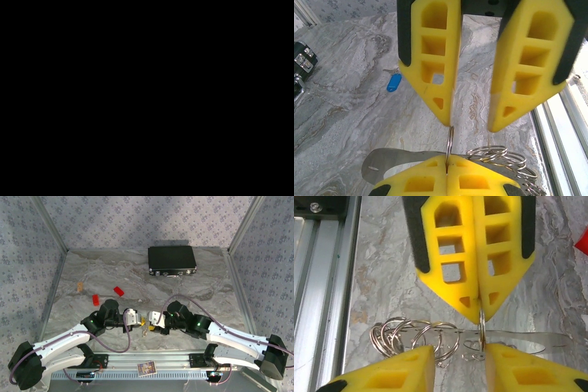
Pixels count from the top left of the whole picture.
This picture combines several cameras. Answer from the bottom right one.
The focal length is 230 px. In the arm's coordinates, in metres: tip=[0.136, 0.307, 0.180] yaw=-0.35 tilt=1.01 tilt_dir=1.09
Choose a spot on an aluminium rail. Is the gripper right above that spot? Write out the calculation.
Aluminium rail: pixel (309, 303)
Where the gripper would land: (427, 389)
Gap right in the picture ≈ -0.131 m
Gap up in the picture ≈ 0.083 m
Picture right, in the arm's axes = (cos(yaw), sin(yaw)) = (cos(-0.35), sin(-0.35)) = (0.939, -0.343)
Picture up, in the arm's axes = (-sin(yaw), cos(yaw)) = (0.343, 0.939)
Move = gap right × picture right + gap up × picture up = -0.131 × (0.939, -0.343) + 0.083 × (0.343, 0.939) = (-0.095, 0.123) m
Target = tip + move = (0.136, 0.307) + (-0.095, 0.123) = (0.041, 0.430) m
Length of the move = √((-0.095)² + 0.123²) = 0.155 m
Lined up (within 0.02 m)? 0.155 ≥ 0.02, so no
